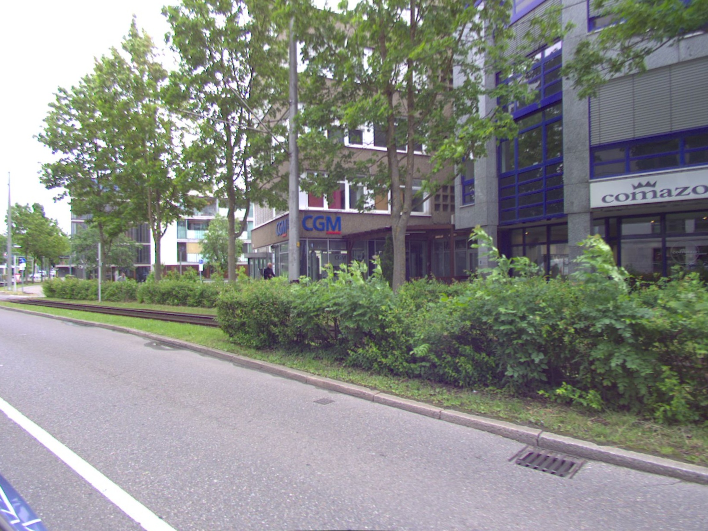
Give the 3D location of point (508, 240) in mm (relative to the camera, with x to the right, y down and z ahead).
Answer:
(6754, -1071, 19442)

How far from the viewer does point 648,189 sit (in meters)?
12.2

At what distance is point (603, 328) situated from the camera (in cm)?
444

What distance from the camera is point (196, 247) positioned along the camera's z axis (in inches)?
2047

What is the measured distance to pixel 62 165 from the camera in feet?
82.0

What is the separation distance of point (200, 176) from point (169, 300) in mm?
5463

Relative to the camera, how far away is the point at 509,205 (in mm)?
16550

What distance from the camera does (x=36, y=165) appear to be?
25.6 m

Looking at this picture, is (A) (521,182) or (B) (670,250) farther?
(A) (521,182)

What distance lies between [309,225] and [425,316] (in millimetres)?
16095

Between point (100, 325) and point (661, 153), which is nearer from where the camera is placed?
point (661, 153)

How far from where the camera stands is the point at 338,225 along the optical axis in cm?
2230

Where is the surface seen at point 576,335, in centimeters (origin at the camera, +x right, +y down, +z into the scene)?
(226, 69, 454)

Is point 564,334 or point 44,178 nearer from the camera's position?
point 564,334

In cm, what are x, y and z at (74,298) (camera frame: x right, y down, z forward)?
(-1709, 199, 2662)

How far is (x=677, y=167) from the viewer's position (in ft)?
39.4

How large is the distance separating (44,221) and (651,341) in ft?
277

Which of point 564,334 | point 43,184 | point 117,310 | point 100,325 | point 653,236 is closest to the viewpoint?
point 564,334

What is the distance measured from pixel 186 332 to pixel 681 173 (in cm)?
1351

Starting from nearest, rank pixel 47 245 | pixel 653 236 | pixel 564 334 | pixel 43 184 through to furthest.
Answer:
pixel 564 334
pixel 653 236
pixel 43 184
pixel 47 245

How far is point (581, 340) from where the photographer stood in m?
4.54

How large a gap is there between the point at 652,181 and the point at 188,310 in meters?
16.6

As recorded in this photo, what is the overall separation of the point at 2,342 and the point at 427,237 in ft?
51.8
